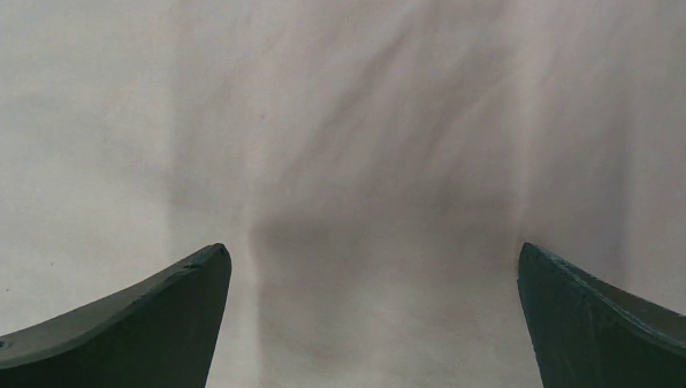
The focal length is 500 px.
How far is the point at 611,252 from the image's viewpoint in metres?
0.15

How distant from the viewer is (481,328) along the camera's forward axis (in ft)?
0.50

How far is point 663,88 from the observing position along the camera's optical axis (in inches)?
5.67

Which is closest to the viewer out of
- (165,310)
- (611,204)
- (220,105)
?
(165,310)

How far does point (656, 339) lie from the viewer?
0.07 m

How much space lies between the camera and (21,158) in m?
0.19

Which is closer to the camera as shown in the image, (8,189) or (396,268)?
(396,268)

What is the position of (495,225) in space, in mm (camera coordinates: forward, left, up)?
(154, -48, -10)

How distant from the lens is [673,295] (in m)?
0.14

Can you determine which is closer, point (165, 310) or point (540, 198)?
point (165, 310)

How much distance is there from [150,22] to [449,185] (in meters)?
0.12

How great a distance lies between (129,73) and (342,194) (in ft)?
0.30

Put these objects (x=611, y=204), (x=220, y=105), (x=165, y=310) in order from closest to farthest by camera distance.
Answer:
(x=165, y=310), (x=611, y=204), (x=220, y=105)

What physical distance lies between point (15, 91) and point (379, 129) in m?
0.14

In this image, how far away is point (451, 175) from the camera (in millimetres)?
157

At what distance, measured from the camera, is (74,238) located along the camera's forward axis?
187mm

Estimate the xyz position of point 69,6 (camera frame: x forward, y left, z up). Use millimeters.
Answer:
(191, 101, 70)

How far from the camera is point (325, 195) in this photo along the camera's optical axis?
16.6 cm

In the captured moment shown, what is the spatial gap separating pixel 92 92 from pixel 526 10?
0.507 feet

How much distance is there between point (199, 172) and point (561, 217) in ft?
0.40

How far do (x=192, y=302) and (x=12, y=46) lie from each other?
0.14 meters

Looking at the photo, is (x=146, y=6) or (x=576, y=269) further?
(x=146, y=6)

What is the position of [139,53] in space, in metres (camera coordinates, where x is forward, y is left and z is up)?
(0.184, 0.073, 0.050)
